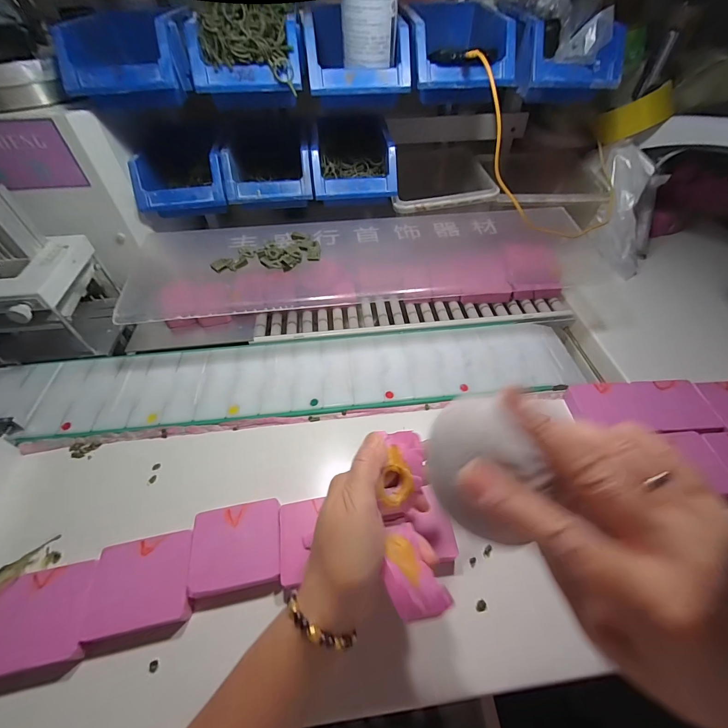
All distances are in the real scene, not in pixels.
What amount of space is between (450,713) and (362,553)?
261 mm

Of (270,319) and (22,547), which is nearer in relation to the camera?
(22,547)

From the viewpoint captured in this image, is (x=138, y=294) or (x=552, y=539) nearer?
(x=552, y=539)

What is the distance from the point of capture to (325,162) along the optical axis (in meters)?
0.53

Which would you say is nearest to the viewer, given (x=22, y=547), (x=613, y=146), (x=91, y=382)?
(x=22, y=547)

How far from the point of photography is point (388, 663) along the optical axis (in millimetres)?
282

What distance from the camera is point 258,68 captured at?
15.87 inches

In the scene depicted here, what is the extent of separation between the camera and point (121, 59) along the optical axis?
465mm

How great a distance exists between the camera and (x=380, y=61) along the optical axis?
1.372ft

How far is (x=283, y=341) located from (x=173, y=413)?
166 millimetres

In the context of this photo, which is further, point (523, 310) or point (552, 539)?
point (523, 310)

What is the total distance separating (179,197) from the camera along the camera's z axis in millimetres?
505

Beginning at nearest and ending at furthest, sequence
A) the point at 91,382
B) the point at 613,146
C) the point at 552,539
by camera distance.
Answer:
the point at 552,539 → the point at 91,382 → the point at 613,146

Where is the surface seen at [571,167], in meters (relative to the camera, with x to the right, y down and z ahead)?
(0.391, -0.370, 0.635)

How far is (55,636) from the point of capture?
28.9 cm

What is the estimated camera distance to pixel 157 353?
0.50 m

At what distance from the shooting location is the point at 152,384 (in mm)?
459

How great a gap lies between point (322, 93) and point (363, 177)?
0.12 meters

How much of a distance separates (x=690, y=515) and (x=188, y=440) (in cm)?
43.6

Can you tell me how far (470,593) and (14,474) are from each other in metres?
0.48

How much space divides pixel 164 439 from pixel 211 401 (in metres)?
0.07

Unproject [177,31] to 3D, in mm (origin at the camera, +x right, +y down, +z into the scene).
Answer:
(-217, -389, 405)

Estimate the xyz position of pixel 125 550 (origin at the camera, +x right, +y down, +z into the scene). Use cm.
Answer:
(-21.2, 16.6, 32.3)
